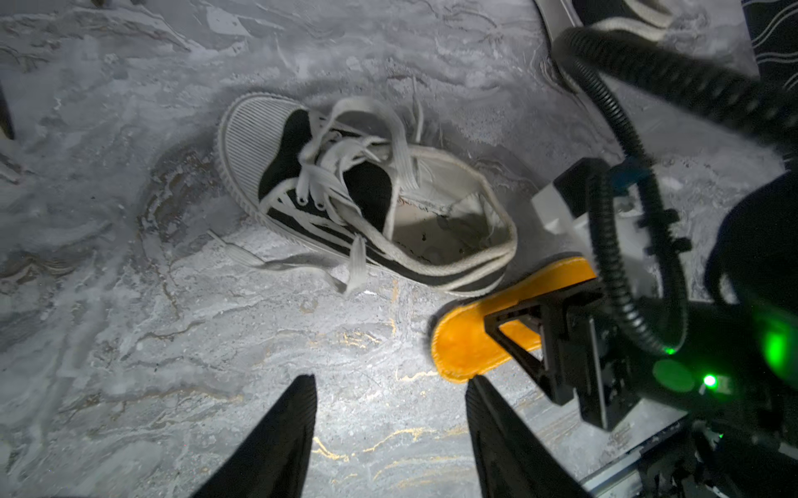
in gripper frame, up/down to the shoe seen at (x=383, y=203)? Report lengths in inches. 1.1 in up
Which way is the shoe seen at (x=383, y=203) from the fingertips, left or right, and how far? Report lengths in inches. 0.2 in to the left
What forward distance along the approach axis separates the fingertips from the shoe seen at (x=383, y=203)? Report lengths in inches. Approx. 4.0 in
